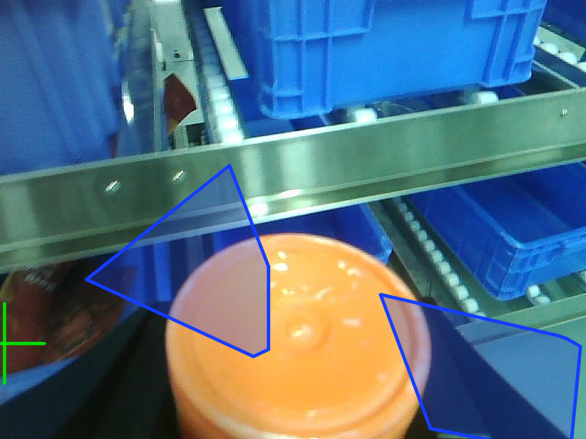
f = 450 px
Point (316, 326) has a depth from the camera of 84 millimeters.
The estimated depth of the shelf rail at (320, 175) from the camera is 459 millimeters.
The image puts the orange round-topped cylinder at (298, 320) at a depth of 85 millimeters.
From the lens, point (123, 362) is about 83 millimeters away.
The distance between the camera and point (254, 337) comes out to 82 millimeters.
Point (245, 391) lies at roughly 74 millimeters from the camera.
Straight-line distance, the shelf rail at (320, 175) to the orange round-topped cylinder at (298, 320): 379 millimeters.
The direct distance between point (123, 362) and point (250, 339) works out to 24 millimeters.
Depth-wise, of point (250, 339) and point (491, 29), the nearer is point (250, 339).
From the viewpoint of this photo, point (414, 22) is 493 millimeters away.
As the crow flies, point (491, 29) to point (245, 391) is 547 millimeters.
